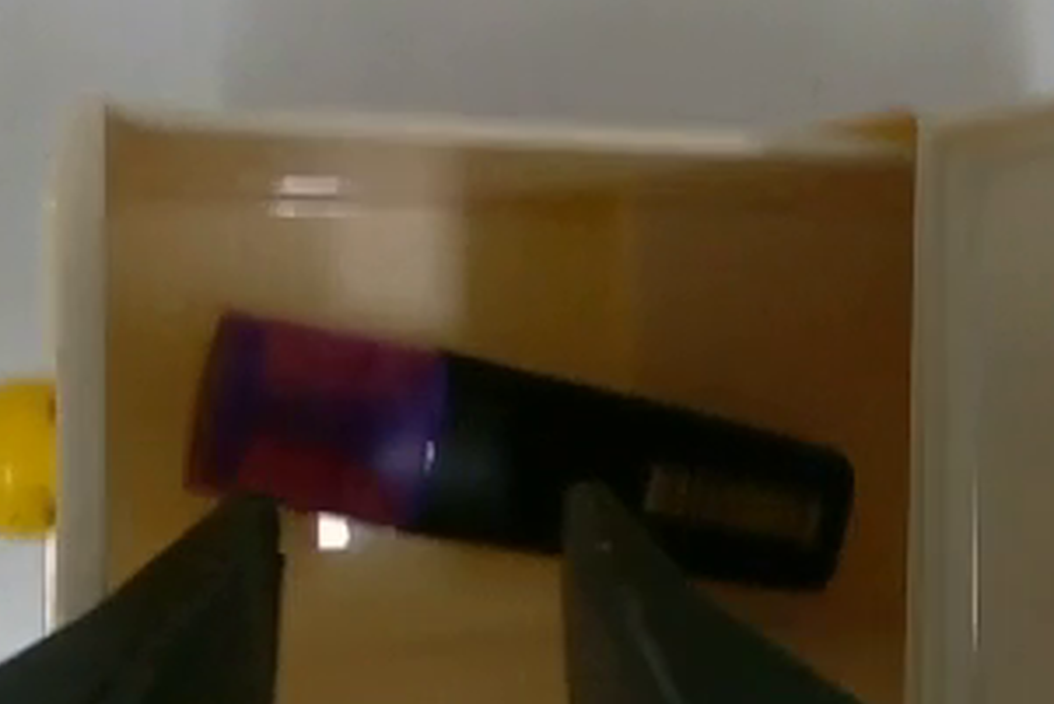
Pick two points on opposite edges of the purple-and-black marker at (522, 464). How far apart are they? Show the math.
True size ≈ 2.5 cm
Edge pixels: (506, 546), (539, 378)
Size in pixels = √((539 - 506)² + (546 - 378)²) = 171 px
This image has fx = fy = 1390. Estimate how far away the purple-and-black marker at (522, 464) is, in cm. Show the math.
Distance = focal length × true size / size in pixels = 1390 × 2.5 / 171 = 20.3 cm
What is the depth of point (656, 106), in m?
0.321
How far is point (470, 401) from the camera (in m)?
0.200
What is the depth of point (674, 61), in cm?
32.3
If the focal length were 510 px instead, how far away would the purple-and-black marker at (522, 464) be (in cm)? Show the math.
Distance = focal length × true size / size in pixels = 510 × 2.5 / 171 = 7.5 cm
